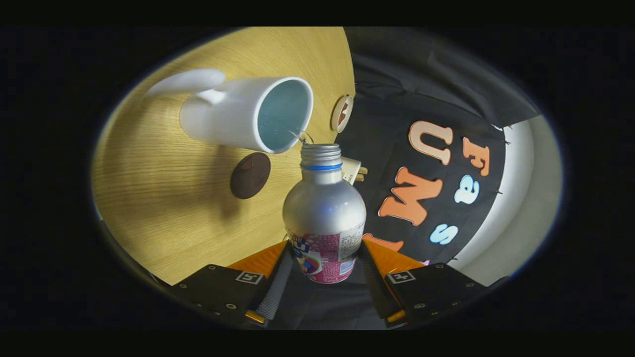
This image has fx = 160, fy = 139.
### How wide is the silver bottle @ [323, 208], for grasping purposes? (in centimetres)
Around 6.3 centimetres across.

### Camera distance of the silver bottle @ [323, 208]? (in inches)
Somewhere near 4.1 inches.

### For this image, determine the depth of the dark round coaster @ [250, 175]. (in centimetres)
Close to 25.9 centimetres.

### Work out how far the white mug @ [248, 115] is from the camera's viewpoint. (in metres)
Maybe 0.087 metres.

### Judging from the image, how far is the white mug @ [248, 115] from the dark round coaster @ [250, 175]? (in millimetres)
~192 millimetres

